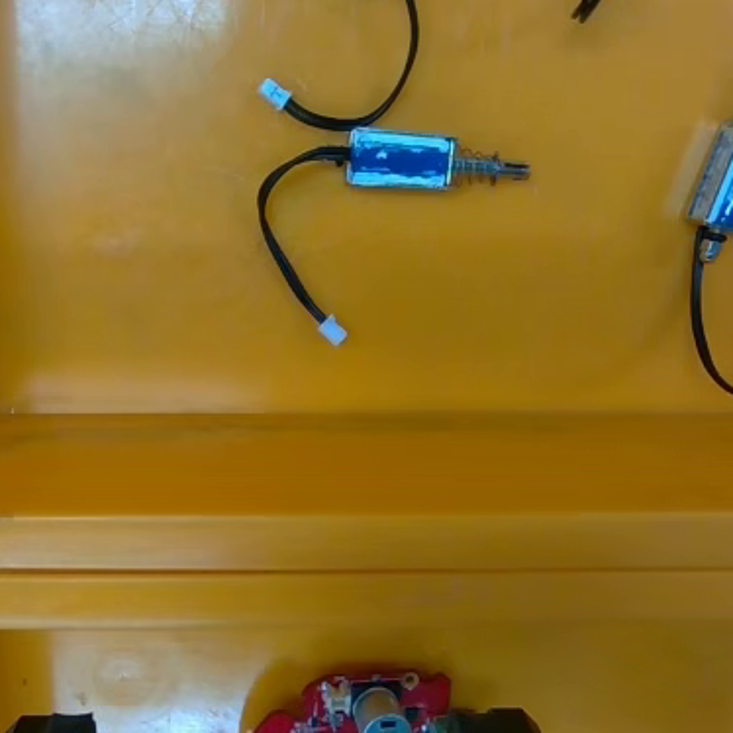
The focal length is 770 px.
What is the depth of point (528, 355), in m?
0.24
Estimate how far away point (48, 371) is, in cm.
24.3
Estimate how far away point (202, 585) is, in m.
0.19
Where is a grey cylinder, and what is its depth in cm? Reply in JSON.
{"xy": [383, 726], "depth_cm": 24.3}
